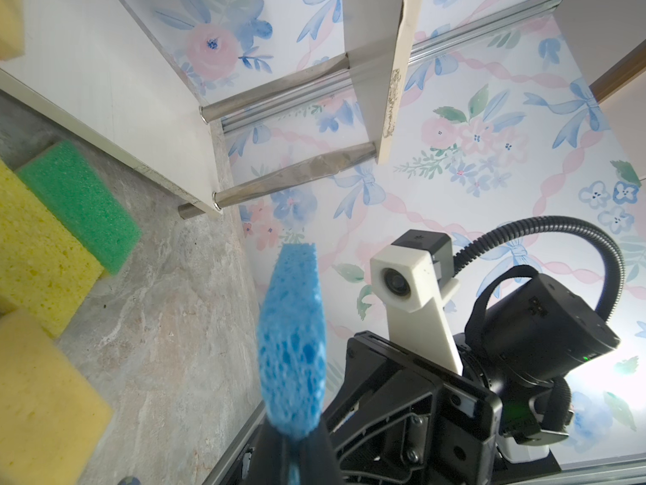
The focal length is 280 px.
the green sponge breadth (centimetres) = 6
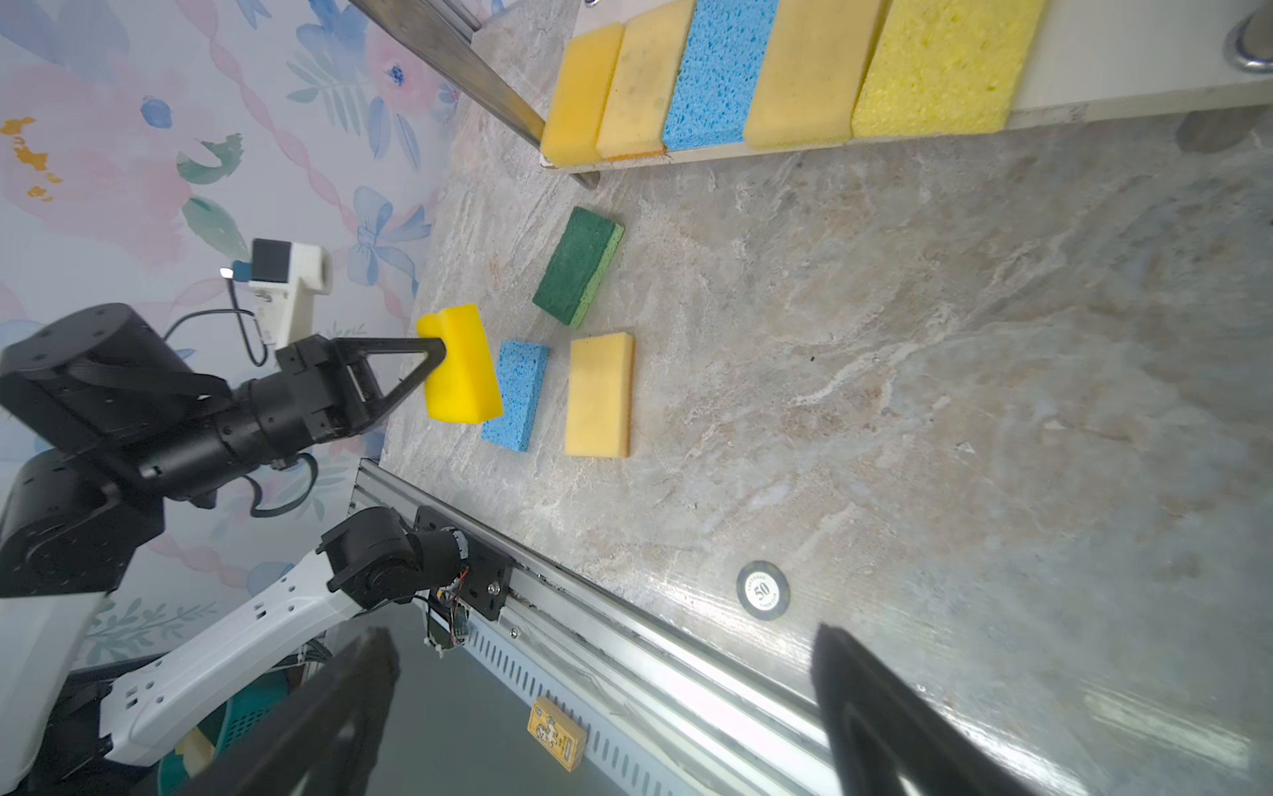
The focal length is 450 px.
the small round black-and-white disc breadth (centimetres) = 4
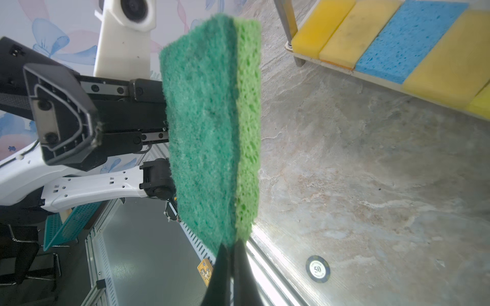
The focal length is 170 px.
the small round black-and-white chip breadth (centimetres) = 4
